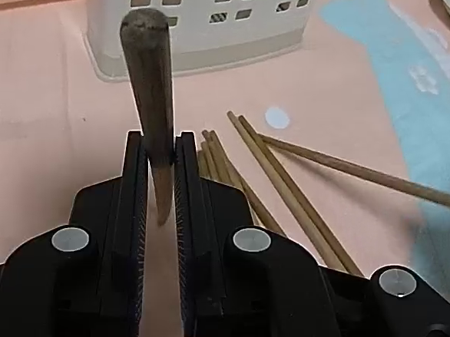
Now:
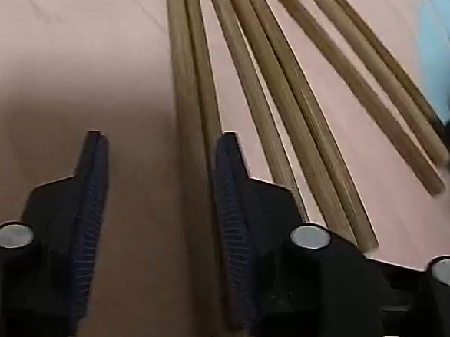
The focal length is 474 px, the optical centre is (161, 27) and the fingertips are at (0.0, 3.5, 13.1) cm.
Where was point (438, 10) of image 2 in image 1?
[431, 230]
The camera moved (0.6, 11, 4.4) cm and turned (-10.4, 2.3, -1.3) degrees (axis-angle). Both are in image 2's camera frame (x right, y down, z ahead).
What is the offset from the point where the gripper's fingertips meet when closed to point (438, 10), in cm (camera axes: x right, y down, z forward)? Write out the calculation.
Same point in image 1: (431, 230)
Lens distortion: too large to triangulate
Depth ≈ 25.7 cm
Right of the camera ≈ 17.2 cm
Down from the camera ≈ -1.1 cm
From the fingertips = (right, down, depth) − fingertips = (17.2, -1.1, 25.7) − (0.0, 3.5, 13.1) = (17.2, -4.6, 12.6) cm
Would the fingertips close on that exact spot? no
